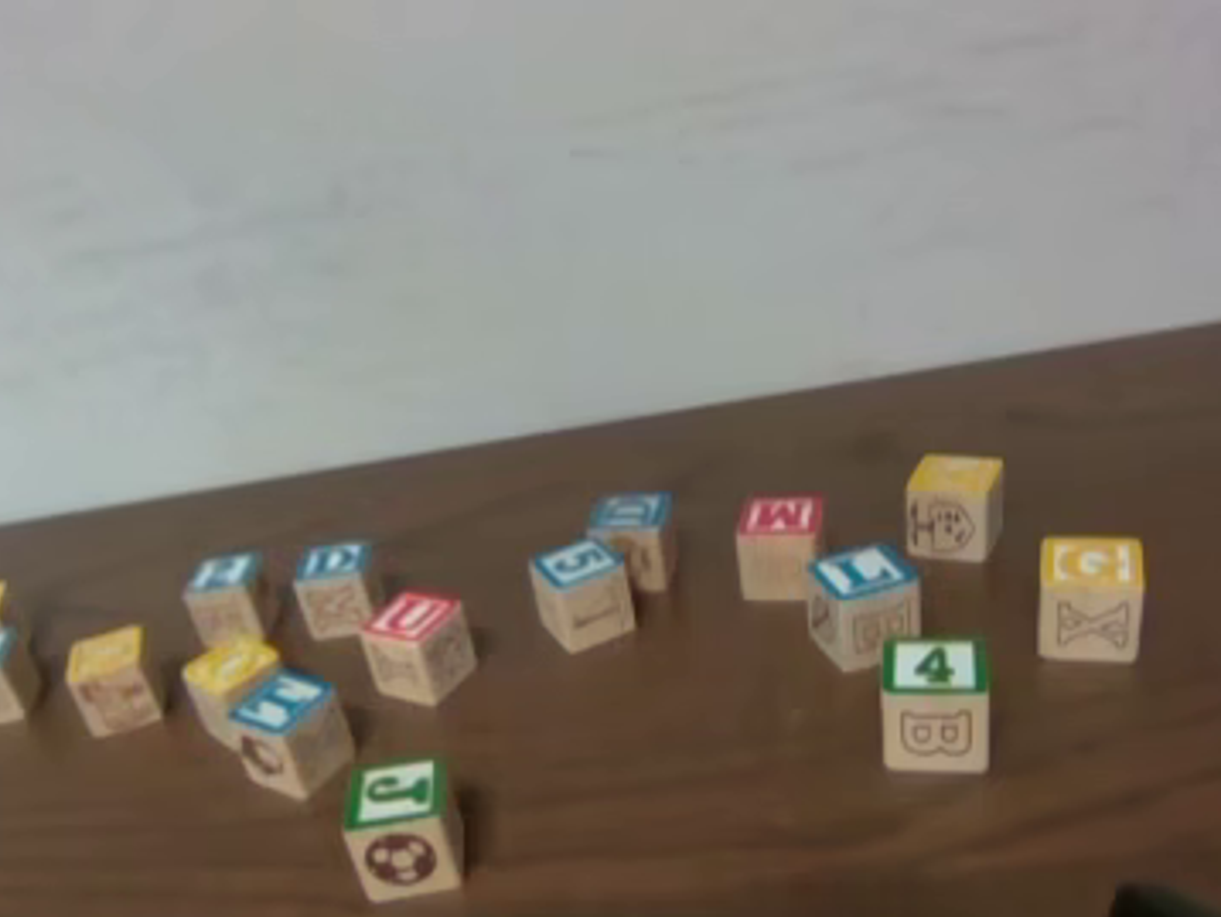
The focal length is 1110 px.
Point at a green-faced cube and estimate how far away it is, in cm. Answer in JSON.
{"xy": [404, 819], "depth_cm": 32.6}
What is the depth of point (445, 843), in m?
0.331
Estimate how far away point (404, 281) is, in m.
0.587
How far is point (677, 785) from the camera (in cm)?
35.8
